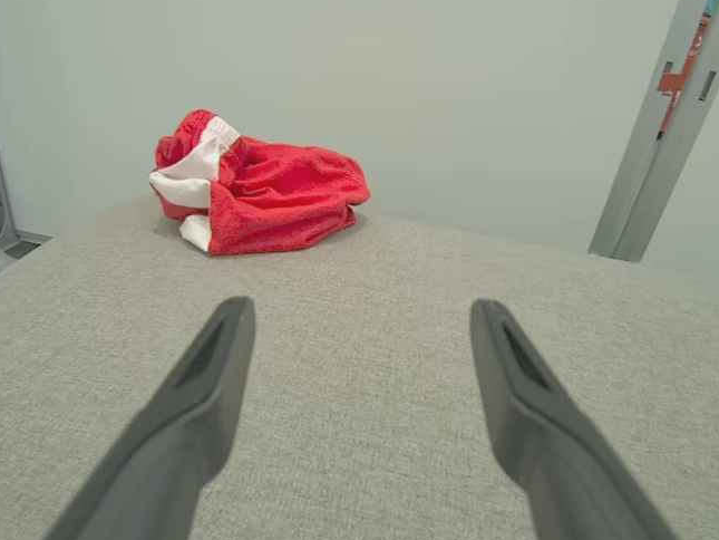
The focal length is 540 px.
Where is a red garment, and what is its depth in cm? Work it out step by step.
Pixel: (259, 196)
Edges: (156, 165), (346, 226)
Apparent span = √((346 - 156)² + (226 - 165)²) = 200 px
Physical span ≈ 15.0 cm
Distance = focal length · physical span / apparent span = 540 · 15.0 / 200 = 40.5 cm
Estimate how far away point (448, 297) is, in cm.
36.7
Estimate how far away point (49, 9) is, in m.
0.77
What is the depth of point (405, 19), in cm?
68.0
